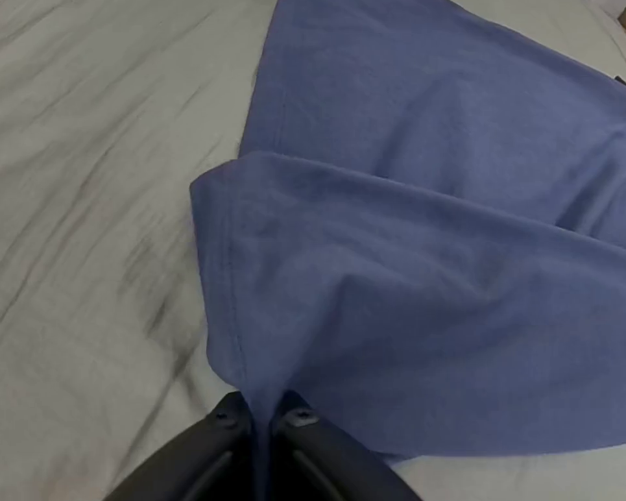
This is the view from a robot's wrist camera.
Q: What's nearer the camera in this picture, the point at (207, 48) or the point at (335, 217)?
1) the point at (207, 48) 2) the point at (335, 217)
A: 2
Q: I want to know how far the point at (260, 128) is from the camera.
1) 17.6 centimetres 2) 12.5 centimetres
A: 1
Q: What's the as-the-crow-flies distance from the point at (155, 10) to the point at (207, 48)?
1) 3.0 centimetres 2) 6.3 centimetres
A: 2
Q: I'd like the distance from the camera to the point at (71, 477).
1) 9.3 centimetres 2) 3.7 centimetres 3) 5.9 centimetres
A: 1
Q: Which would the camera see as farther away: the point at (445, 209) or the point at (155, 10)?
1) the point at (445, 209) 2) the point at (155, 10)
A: 2
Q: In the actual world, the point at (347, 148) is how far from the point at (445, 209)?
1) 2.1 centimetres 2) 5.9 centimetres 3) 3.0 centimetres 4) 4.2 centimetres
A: 2
